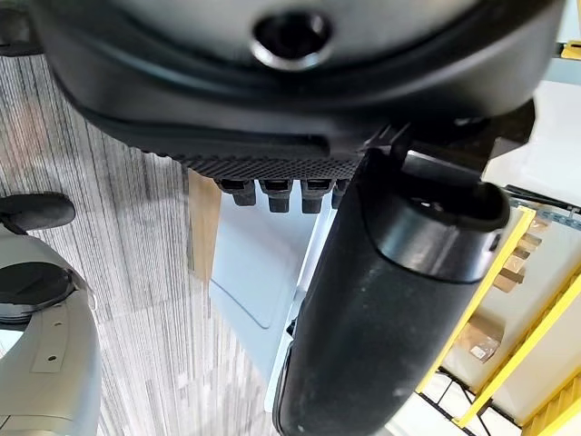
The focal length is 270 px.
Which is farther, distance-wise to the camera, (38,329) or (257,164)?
(38,329)

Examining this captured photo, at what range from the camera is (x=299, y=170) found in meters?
0.095

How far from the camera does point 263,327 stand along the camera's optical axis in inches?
20.02

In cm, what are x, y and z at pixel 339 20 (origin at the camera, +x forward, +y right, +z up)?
(3.9, 0.6, 3.1)

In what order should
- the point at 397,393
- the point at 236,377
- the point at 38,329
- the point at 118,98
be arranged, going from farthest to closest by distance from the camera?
the point at 236,377, the point at 38,329, the point at 397,393, the point at 118,98

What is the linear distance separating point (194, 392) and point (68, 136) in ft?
3.357

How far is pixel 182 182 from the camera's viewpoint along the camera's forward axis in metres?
0.704

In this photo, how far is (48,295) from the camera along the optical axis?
290mm

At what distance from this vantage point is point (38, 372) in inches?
8.59

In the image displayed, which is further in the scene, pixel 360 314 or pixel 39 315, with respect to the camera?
pixel 39 315

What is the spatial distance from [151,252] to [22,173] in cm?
30.6

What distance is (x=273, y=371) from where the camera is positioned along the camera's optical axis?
1.618ft

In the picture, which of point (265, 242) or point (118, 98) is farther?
point (265, 242)

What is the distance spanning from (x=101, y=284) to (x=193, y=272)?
0.782ft

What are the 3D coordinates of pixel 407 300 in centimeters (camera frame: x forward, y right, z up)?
(6.2, 2.4, -1.5)

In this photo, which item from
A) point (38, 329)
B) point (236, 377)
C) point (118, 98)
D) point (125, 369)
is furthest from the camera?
point (236, 377)

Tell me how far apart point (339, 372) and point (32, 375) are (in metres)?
0.271

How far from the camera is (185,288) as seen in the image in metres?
0.863

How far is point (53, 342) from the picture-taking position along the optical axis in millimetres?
248

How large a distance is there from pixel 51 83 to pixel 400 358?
0.680 meters

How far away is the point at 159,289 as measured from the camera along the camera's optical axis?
796 millimetres

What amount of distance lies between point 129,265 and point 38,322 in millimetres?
474

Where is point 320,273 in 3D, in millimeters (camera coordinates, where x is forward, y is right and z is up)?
(75, 6, -11)
